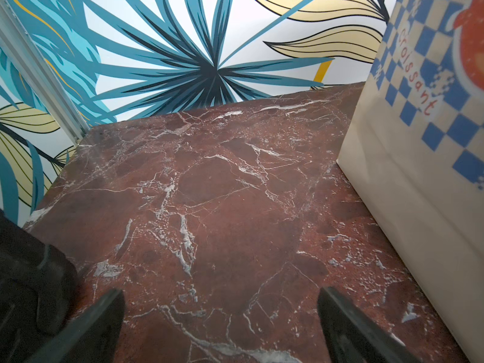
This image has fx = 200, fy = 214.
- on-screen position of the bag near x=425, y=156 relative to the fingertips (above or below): above
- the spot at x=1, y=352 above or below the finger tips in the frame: below
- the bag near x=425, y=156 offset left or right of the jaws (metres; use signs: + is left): -0.126
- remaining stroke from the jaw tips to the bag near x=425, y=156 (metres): 0.055
